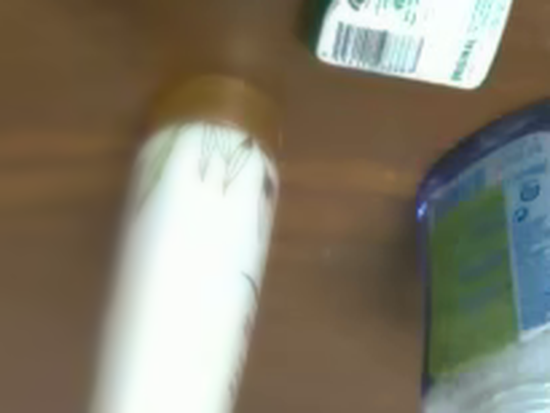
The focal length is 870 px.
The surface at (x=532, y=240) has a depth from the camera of 25.9 cm.
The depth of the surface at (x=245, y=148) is 27.9 cm.
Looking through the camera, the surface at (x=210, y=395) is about 23.1 cm away.
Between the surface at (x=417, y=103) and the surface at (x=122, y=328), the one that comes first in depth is the surface at (x=122, y=328).
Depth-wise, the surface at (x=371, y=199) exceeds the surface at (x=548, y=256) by 8.6 cm.
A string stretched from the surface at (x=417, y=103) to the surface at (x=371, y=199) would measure 5.2 cm.
